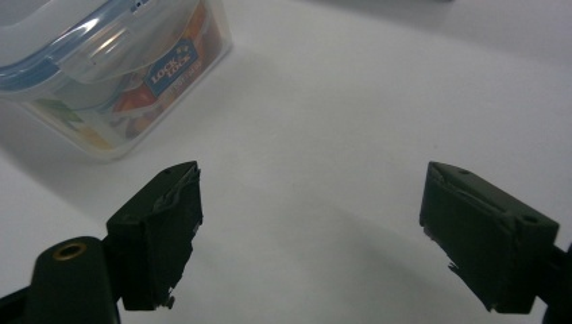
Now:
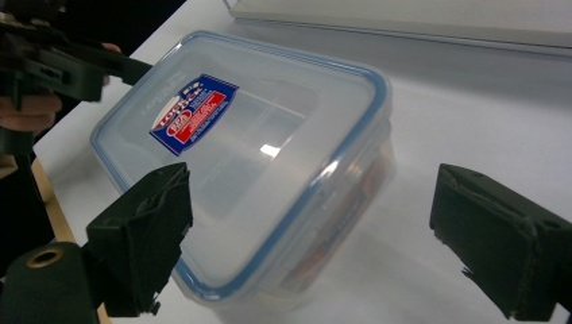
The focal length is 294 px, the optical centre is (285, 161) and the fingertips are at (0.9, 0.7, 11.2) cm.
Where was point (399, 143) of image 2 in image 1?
[234, 22]
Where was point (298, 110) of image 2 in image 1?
out of view
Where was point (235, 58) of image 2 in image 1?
out of view
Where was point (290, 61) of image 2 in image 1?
out of view
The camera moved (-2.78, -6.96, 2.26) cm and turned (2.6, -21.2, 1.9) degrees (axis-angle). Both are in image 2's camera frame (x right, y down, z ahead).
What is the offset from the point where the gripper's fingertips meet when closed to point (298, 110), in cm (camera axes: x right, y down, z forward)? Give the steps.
In image 1: out of view, so can't triangulate
Depth by eye ≈ 13.5 cm
Right of the camera = (x - centre x) × depth / focal length = (298 - 285) × 13.5 / 294 = 0.6 cm
Down from the camera = (y - centre y) × depth / focal length = (110 - 161) × 13.5 / 294 = -2.3 cm
Offset = (right, down, depth) - fingertips = (0.6, -2.3, 13.5) - (0.9, 0.7, 11.2) = (-0.3, -3.0, 2.3) cm
Between the fingers? no
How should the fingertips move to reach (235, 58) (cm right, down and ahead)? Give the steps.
In image 1: out of view, so can't triangulate
Depth by eye ≈ 18.3 cm
Right of the camera = (x - centre x) × depth / focal length = (235 - 285) × 18.3 / 294 = -3.1 cm
Down from the camera = (y - centre y) × depth / focal length = (58 - 161) × 18.3 / 294 = -6.4 cm
Offset = (right, down, depth) - fingertips = (-3.1, -6.4, 18.3) - (0.9, 0.7, 11.2) = (-4.0, -7.1, 7.1) cm
Between the fingers? no
